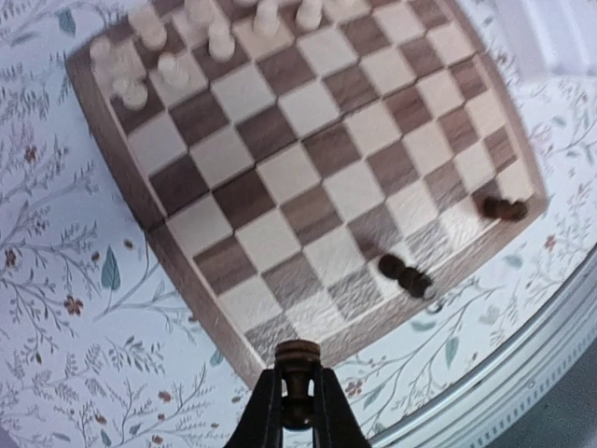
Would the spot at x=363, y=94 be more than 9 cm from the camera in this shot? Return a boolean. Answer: true
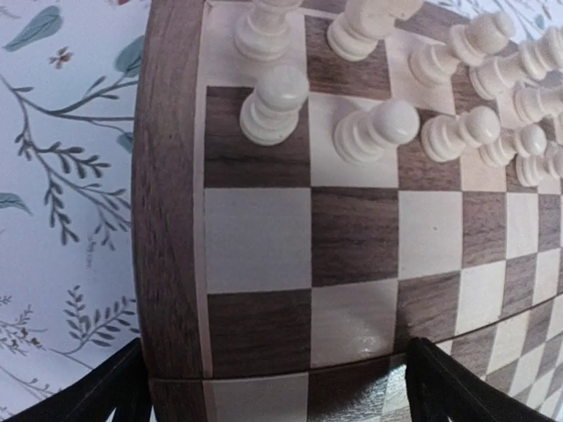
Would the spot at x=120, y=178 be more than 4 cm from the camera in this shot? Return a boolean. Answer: true
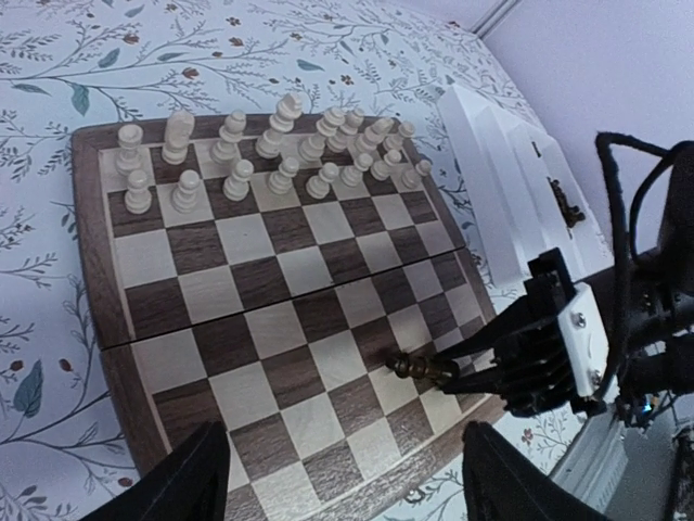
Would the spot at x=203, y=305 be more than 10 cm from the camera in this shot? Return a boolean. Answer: true
